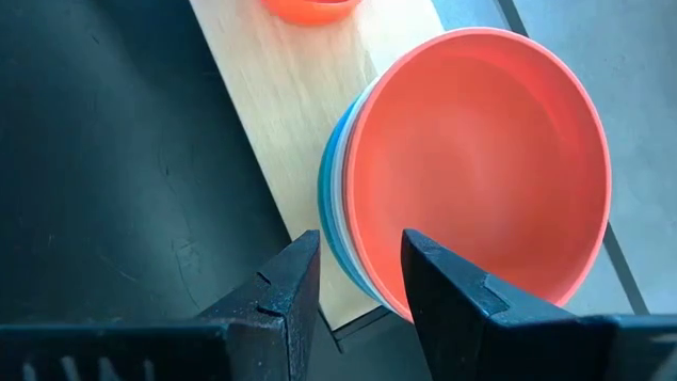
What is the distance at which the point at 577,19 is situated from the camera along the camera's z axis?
4.669 feet

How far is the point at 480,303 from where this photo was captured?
0.06 m

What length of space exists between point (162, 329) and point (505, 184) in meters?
0.23

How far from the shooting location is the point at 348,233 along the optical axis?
15.8cm

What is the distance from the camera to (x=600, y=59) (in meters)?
1.43

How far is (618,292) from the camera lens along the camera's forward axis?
137.1cm

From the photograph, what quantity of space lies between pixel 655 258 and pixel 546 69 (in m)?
1.71

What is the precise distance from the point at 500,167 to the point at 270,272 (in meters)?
0.19

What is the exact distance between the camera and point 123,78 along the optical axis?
291mm

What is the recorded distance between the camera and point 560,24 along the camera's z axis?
1.40m

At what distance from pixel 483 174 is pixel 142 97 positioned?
0.28 metres

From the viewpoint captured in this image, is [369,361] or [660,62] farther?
[660,62]

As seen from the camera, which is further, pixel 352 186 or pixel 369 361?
pixel 369 361

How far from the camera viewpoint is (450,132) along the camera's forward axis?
22.1cm

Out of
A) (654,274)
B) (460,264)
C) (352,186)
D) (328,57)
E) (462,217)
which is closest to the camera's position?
(460,264)

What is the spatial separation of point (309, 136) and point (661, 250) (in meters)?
1.76

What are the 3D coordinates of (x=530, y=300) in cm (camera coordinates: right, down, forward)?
(3.5, 2.0, 6.4)

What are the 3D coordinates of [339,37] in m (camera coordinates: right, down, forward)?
(0.001, -0.131, 0.297)

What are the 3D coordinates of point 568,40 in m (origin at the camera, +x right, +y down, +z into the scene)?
(0.940, -0.613, 1.405)

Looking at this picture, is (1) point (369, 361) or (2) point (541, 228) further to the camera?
(1) point (369, 361)

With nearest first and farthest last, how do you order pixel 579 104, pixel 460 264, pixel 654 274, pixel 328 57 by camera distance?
pixel 460 264 → pixel 579 104 → pixel 328 57 → pixel 654 274

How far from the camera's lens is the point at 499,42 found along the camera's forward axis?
0.17 metres
